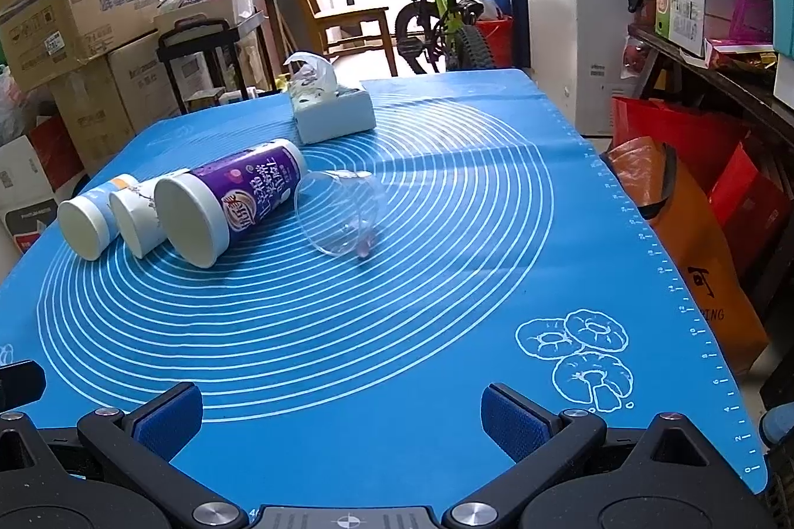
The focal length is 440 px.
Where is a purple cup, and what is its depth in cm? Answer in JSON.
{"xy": [207, 206], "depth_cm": 29.7}
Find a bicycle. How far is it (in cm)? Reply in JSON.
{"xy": [445, 31], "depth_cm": 96.0}
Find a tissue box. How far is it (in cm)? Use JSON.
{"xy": [344, 113], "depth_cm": 46.7}
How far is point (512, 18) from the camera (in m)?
1.640
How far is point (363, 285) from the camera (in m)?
0.291
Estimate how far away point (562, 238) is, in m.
0.289
